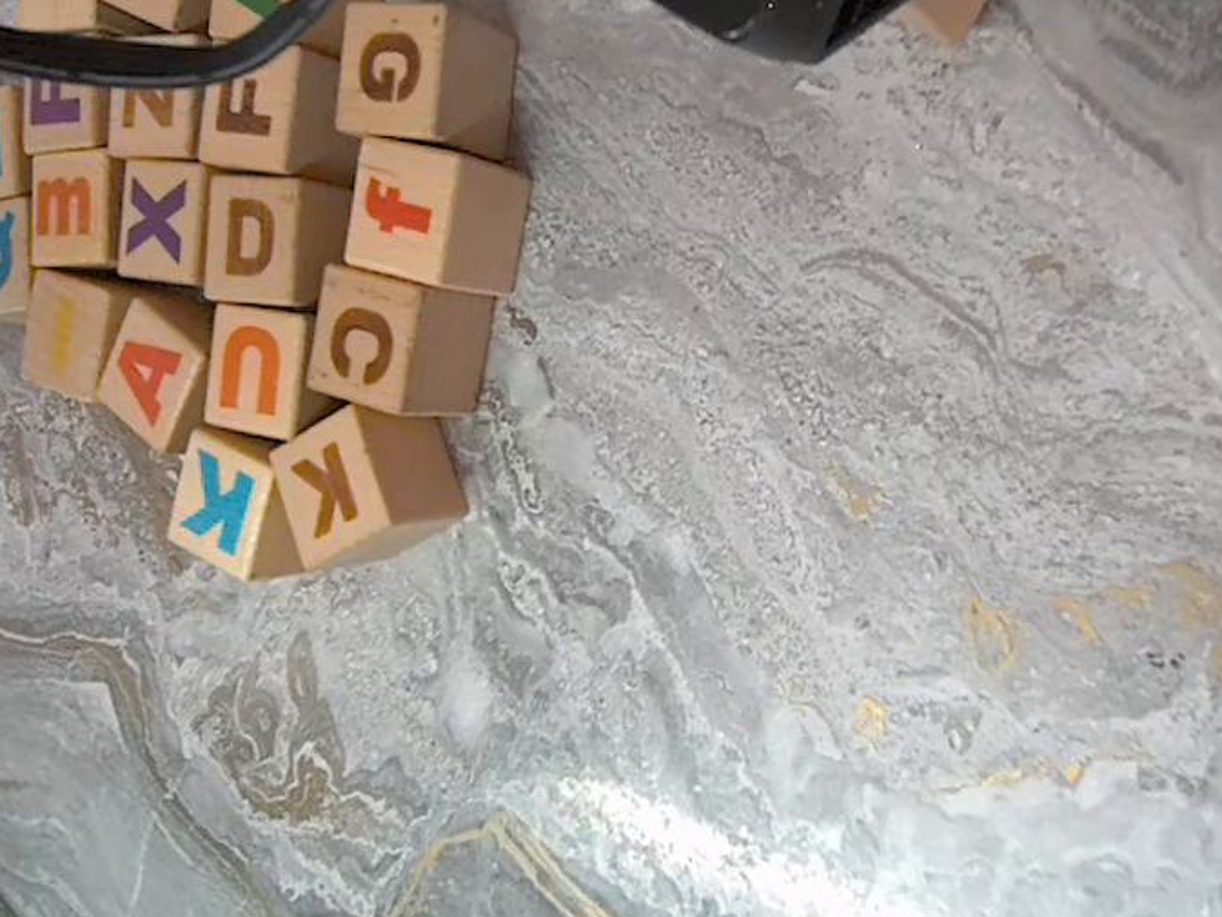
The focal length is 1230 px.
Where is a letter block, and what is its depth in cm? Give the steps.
Location: (398, 353)
Edge pixels: (316, 328), (484, 365)
Apparent size = sqrt((484 - 316)^2 + (365 - 328)^2) = 172 px
Physical size: about 4.1 cm
Depth = focal length * physical size / apparent size = 1230 * 4.1 / 172 = 29.3 cm
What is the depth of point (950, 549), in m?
0.270
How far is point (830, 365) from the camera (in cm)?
28.1
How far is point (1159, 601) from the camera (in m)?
0.253
